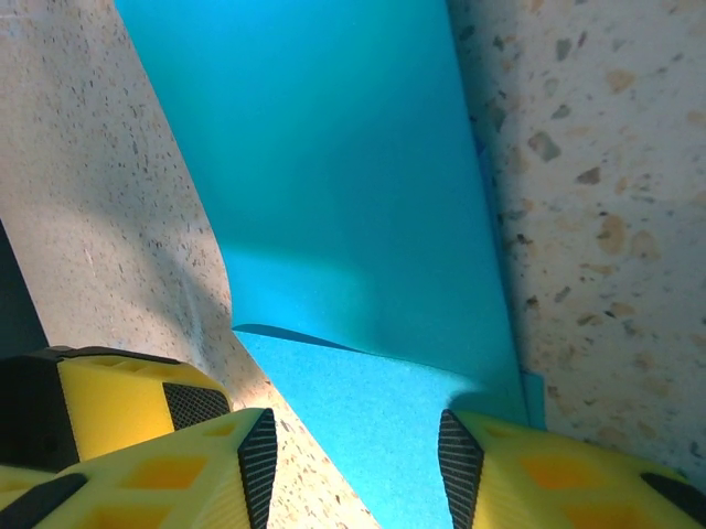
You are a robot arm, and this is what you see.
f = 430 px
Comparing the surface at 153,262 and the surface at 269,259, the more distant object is the surface at 153,262.
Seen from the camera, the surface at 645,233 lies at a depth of 57mm.
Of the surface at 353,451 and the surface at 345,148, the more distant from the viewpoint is the surface at 353,451.
